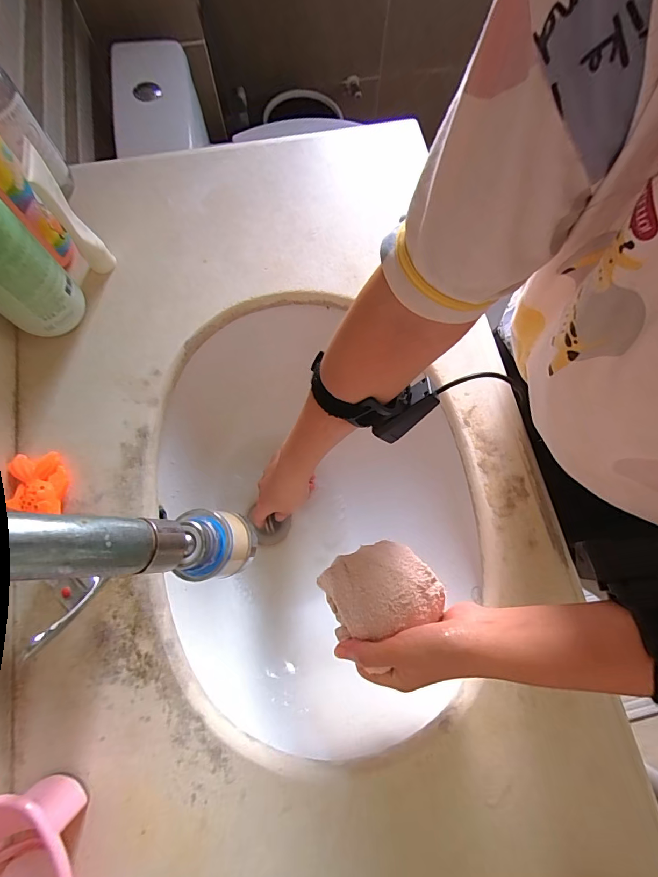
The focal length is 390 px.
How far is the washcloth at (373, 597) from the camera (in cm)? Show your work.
Edge pixels: (330, 608), (434, 573)
Actual size ≈ 9.7 cm
Apparent size = sqrt((434 - 330)^2 + (608 - 573)^2) = 110 px
Distance from the camera = focal length * actual size / apparent size = 390 * 9.7 / 110 = 34.4 cm
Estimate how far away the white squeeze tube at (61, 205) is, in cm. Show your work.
Edge pixels: (21, 150), (110, 272)
Actual size ≈ 15.6 cm
Apparent size = sqrt((110 - 21)^2 + (272 - 150)^2) = 151 px
Distance from the camera = focal length * actual size / apparent size = 390 * 15.6 / 151 = 40.3 cm
